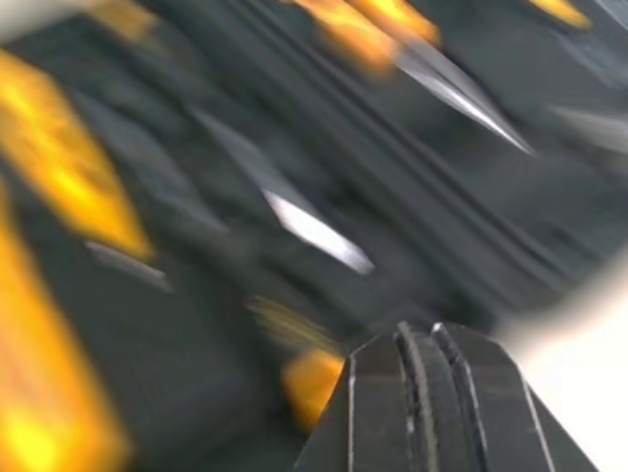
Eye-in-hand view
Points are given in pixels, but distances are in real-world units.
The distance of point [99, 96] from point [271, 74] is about 61 mm.
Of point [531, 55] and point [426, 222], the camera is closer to point [426, 222].
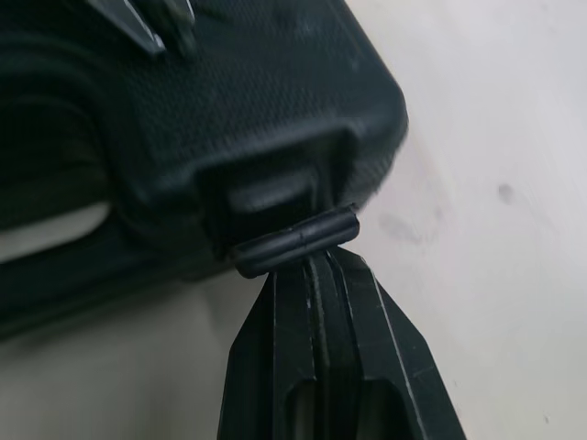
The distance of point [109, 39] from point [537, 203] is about 168 mm.
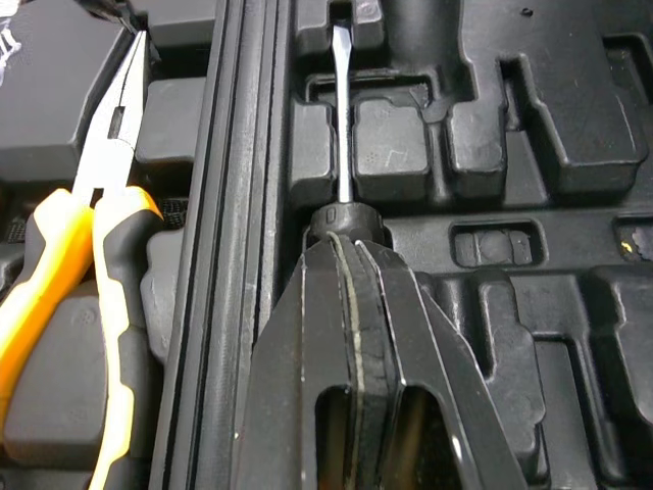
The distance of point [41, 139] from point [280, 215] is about 93 mm.
